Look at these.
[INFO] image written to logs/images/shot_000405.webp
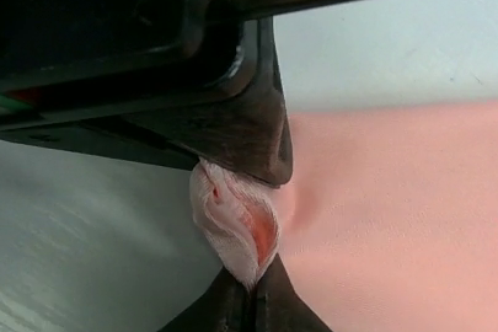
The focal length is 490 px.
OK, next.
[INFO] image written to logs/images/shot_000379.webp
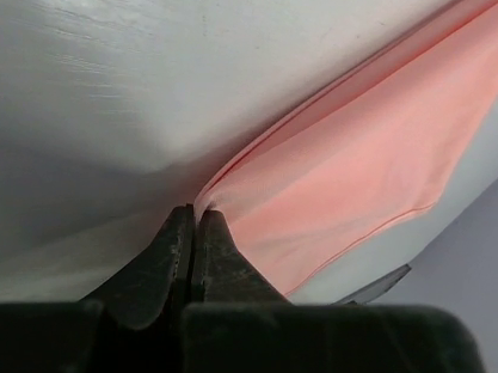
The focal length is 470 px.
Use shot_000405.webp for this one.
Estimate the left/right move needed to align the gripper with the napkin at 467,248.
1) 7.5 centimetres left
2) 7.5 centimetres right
2
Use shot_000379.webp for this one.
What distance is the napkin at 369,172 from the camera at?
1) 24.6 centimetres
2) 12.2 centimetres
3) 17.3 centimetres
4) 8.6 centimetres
1
